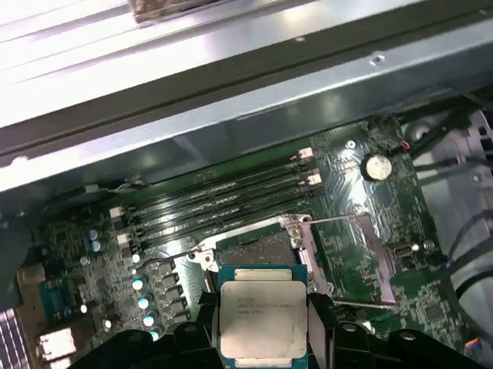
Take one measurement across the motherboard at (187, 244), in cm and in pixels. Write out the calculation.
Real span ≈ 31.2 cm
Edges: (38, 251), (435, 234)
Span in pixels = √((435 - 38)² + (251 - 234)²) = 397 px
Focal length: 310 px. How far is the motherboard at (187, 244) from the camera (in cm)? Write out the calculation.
Distance = focal length · real span / span in pixels = 310 · 31.2 / 397 = 24.4 cm
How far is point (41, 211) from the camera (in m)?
0.188
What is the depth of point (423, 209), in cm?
24.3
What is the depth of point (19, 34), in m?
0.270
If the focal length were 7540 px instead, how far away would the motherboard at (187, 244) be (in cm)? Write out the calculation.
Distance = focal length · real span / span in pixels = 7540 · 31.2 / 397 = 592.6 cm
